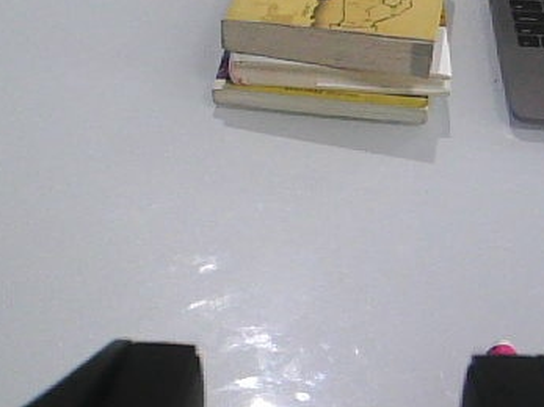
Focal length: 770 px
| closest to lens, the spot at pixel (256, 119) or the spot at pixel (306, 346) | the spot at pixel (306, 346) |
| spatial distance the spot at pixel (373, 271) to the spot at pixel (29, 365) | 7.6 inches |
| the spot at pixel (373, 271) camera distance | 17.6 inches |
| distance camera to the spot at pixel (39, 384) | 15.7 inches |
